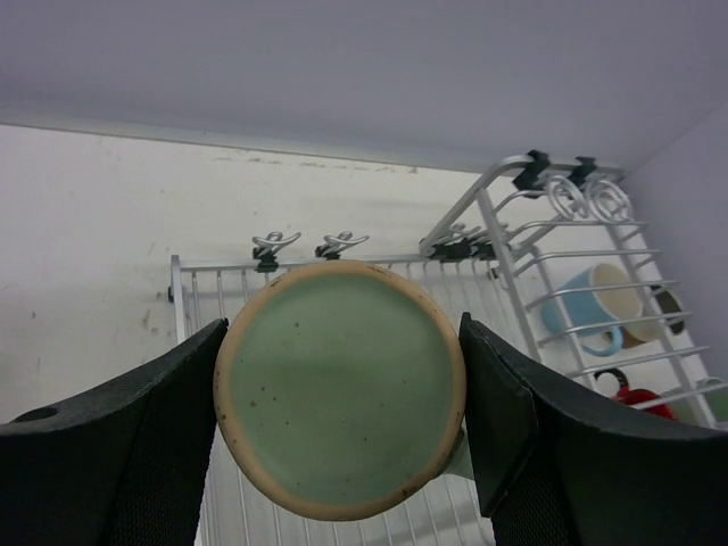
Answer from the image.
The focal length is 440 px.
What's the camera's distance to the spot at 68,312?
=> Approximately 418mm.
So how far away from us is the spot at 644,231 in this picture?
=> The depth is 857mm.
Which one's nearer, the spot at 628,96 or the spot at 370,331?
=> Closer: the spot at 370,331
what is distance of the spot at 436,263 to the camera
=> Somewhere near 599mm.
